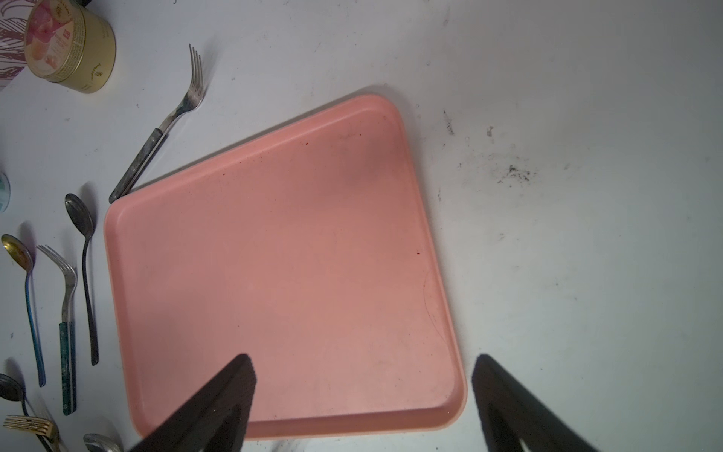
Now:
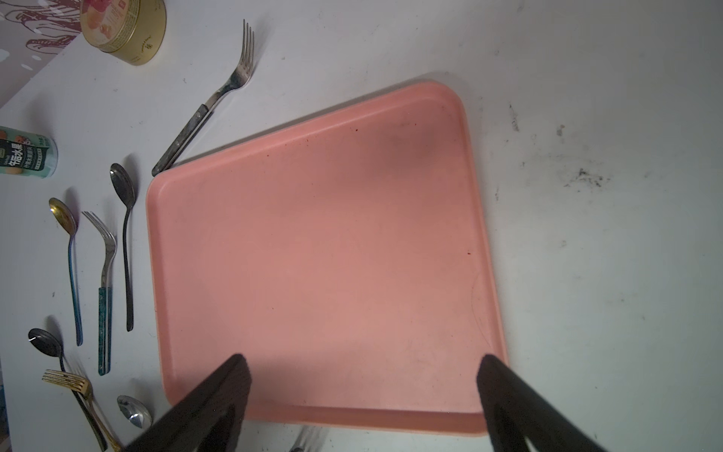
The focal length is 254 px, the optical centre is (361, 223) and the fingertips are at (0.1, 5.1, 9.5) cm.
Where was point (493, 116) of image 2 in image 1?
[429, 122]
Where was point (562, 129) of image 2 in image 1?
[491, 130]
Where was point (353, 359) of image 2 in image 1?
[319, 368]
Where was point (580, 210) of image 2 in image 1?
[512, 204]
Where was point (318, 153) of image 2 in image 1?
[272, 168]
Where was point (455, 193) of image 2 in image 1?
[401, 197]
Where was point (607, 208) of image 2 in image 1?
[536, 200]
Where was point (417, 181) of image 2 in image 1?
[366, 189]
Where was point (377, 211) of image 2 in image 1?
[332, 220]
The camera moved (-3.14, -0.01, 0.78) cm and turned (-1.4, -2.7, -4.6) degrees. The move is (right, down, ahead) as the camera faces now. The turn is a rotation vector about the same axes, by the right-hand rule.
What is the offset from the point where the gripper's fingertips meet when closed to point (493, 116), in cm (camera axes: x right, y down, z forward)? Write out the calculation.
In image 1: (429, 122)
Lens distortion: small
Without the rotation = (429, 122) rotated by (1.4, 2.7, 4.6) degrees = (451, 120)
Parallax in x = 451 - 493 = -42 px
Pixels from centre = 451 - 361 = 90 px
Depth = (focal length * move right - pixels from centre * move ahead) / parallax = (254 * (-3.14) - 90 * 0.78) / (-42) = (-797.56 - 70.2) / (-42) = -867.76 / (-42) = 20.7 cm
Right of the camera ~ 10.7 cm
Down from the camera ~ -8.2 cm
Offset = (right, down, depth) - fingertips = (10.7, -8.2, 20.7) - (0.1, 5.1, 9.5) = (10.6, -13.3, 11.2) cm
Between the fingers? no
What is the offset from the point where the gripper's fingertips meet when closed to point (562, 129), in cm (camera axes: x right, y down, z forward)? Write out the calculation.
In image 1: (491, 130)
Lens distortion: small
Without the rotation = (491, 130) rotated by (1.4, 2.7, 4.6) degrees = (515, 132)
Parallax in x = 515 - 562 = -47 px
Pixels from centre = 515 - 361 = 154 px
Depth = (focal length * move right - pixels from centre * move ahead) / parallax = (254 * (-3.14) - 154 * 0.78) / (-47) = (-797.56 - 120.12) / (-47) = -917.68 / (-47) = 19.5 cm
Right of the camera ~ 15.5 cm
Down from the camera ~ -6.8 cm
Offset = (right, down, depth) - fingertips = (15.5, -6.8, 19.5) - (0.1, 5.1, 9.5) = (15.4, -11.9, 10.0) cm
Between the fingers? no
